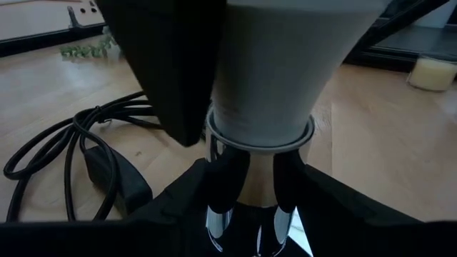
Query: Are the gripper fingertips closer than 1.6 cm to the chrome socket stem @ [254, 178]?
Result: no
